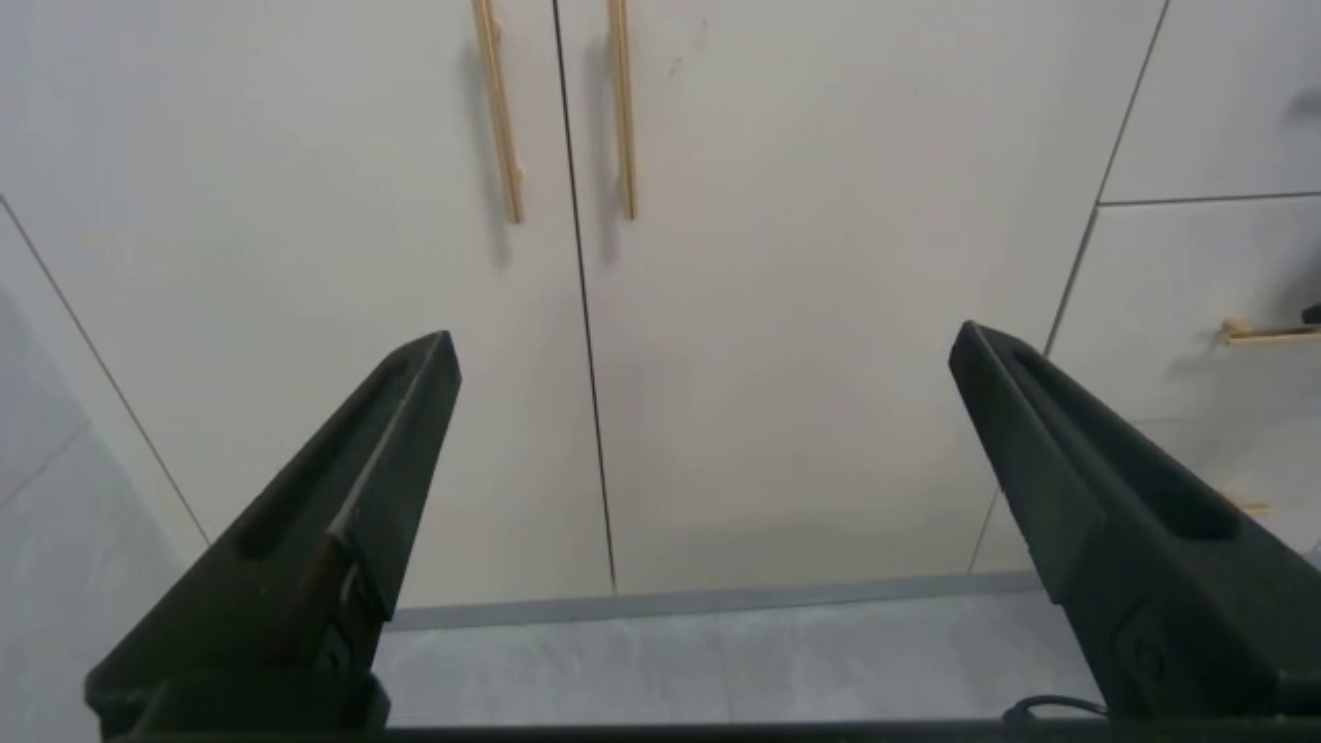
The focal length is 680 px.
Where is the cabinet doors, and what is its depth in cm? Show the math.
Position in the image: (826, 312)
Endpoints: (589, 296), (1059, 296)
Span in the image = 1059 - 589 = 470 px
Physical span ≈ 39.6 cm
Distance = focal length · physical span / span in the image = 680 · 39.6 / 470 = 57.3 cm
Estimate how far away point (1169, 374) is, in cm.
63.2
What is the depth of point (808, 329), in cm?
56.4
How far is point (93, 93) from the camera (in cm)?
42.6
